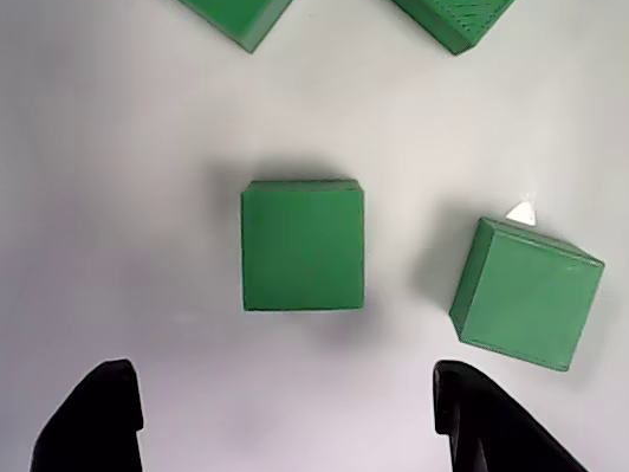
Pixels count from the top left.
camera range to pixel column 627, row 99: 13.2 centimetres
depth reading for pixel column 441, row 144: 13.2 centimetres
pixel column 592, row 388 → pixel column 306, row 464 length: 7.0 centimetres
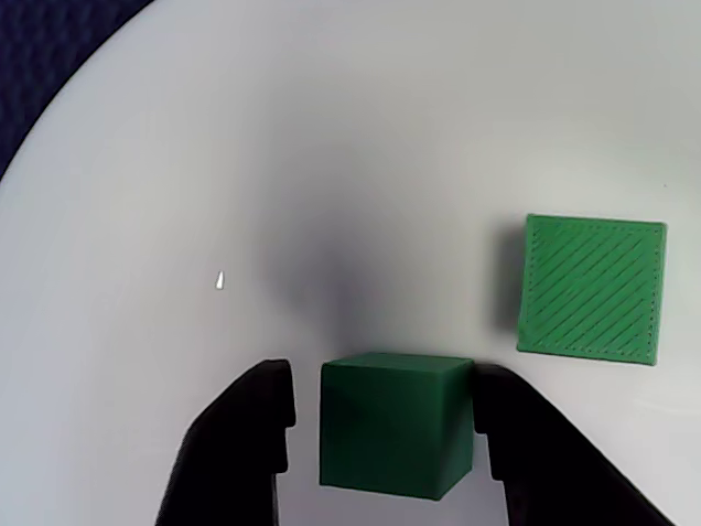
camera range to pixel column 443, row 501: 10.4 centimetres
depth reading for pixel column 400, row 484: 9.2 centimetres
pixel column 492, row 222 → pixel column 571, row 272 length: 1.9 centimetres
